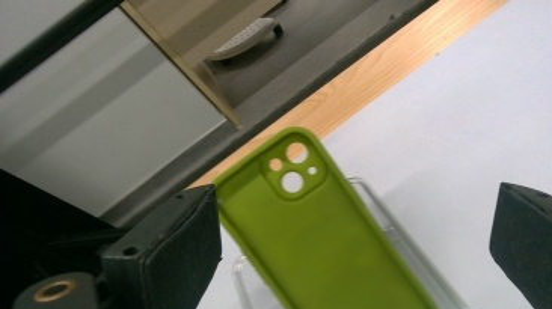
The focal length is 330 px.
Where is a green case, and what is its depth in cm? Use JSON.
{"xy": [306, 234], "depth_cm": 20.0}
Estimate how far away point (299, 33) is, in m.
1.639
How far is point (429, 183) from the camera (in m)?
0.262
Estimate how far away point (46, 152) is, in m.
1.152
